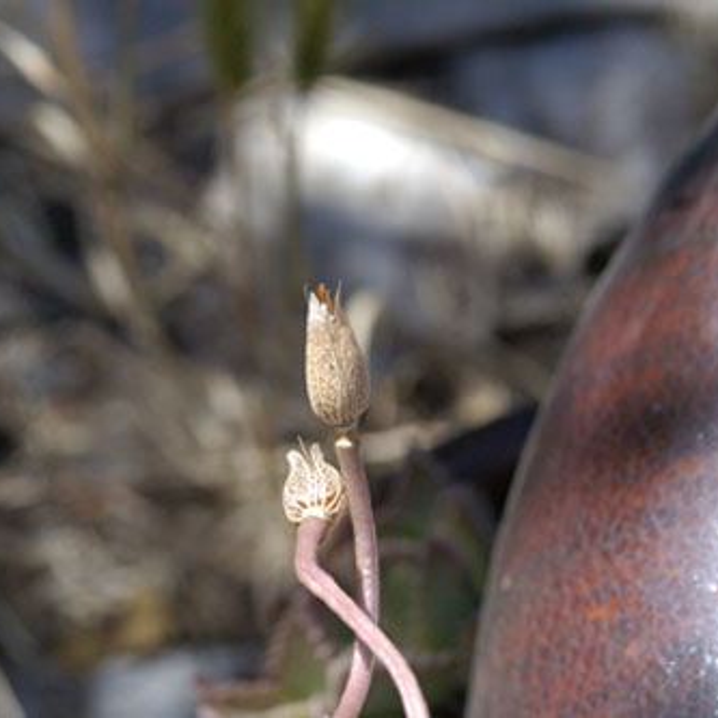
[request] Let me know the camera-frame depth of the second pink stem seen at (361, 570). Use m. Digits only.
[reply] 0.198
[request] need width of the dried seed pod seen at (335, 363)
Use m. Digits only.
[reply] 0.005
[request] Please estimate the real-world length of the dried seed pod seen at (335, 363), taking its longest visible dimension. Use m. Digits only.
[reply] 0.012
